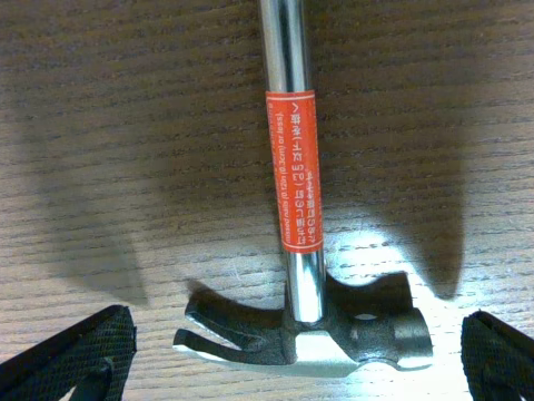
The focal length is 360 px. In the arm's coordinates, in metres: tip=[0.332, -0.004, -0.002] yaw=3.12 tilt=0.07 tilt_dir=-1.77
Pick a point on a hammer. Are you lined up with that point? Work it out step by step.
Hammer: pixel (315, 340)
Where the gripper would land: (296, 328)
Gap right in the picture ≈ 0.005 m
Gap up in the picture ≈ 0.000 m
Picture right, in the arm's axes = (cos(yaw), sin(yaw)) = (cos(3.12), sin(3.12)) = (-1.000, 0.022)
Picture up, in the arm's axes = (-sin(yaw), cos(yaw)) = (-0.022, -1.000)
Move = gap right × picture right + gap up × picture up = 0.005 × (-1.000, 0.022) + 0.000 × (-0.022, -1.000) = (-0.005, 0.000) m
New position = tip + move = (0.332, -0.004) + (-0.005, 0.000) = (0.327, -0.004) m
Length of the move = √((-0.005)² + 0.000²) = 0.005 m
Lined up (within 0.02 m)? 0.005 < 0.02, so yes
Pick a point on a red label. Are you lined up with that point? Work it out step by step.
Red label: pixel (290, 106)
Where the gripper would land: (296, 328)
Gap right in the picture ≈ -0.001 m
Gap up in the picture ≈ 0.057 m
Picture right, in the arm's axes = (cos(yaw), sin(yaw)) = (cos(3.12), sin(3.12)) = (-1.000, 0.022)
Picture up, in the arm's axes = (-sin(yaw), cos(yaw)) = (-0.022, -1.000)
Move = gap right × picture right + gap up × picture up = -0.001 × (-1.000, 0.022) + 0.057 × (-0.022, -1.000) = (0.000, -0.057) m
New position = tip + move = (0.332, -0.004) + (0.000, -0.057) = (0.332, -0.061) m
Length of the move = √(0.000² + (-0.057)²) = 0.057 m
Lined up (within 0.02 m)? 0.057 ≥ 0.02, so no
